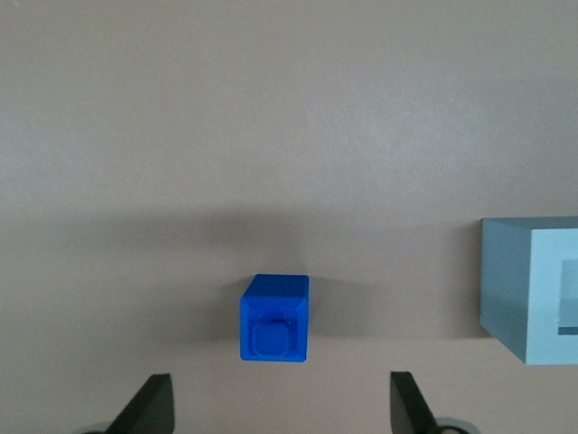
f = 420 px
- Give me the depth of the surface at (302,346).
- The depth is 28.0 cm.
- The surface at (117,259) — depth?
- Roughly 35.4 cm from the viewpoint.
- Depth check: is the surface at (167,44) in front of the surface at (300,308) from the camera's point of view?
- no
- What's the camera depth reading for the surface at (103,407)?
- It's about 36.5 cm away.
- I'd like the distance from the camera to the surface at (80,88).
- It's about 34.3 cm away.
- From the camera, how far is the surface at (421,377)?
- Roughly 34.6 cm from the viewpoint.
